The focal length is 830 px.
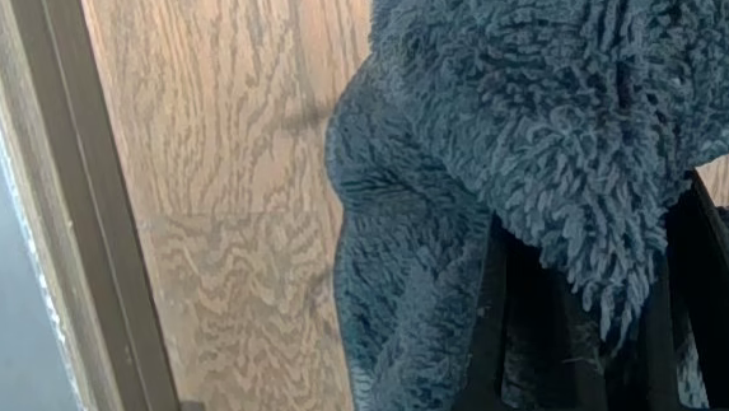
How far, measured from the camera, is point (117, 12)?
0.520 metres

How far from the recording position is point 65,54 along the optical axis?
0.507 metres

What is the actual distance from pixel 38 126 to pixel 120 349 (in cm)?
15.9

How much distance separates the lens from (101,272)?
1.809ft

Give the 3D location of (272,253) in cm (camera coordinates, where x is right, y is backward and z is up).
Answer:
(-5.7, -57.6, -3.2)

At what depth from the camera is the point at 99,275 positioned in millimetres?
548

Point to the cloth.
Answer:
[589, 32]

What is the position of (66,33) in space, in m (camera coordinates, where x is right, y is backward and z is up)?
(-0.163, -0.509, 0.097)

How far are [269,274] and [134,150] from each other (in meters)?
0.115

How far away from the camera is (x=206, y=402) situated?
64.9cm

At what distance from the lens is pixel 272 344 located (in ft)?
2.001

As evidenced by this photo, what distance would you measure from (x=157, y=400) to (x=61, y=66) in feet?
0.812

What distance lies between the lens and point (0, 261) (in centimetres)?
49.3

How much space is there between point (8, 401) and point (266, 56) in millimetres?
239

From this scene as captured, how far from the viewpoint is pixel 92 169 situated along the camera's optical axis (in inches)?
21.22
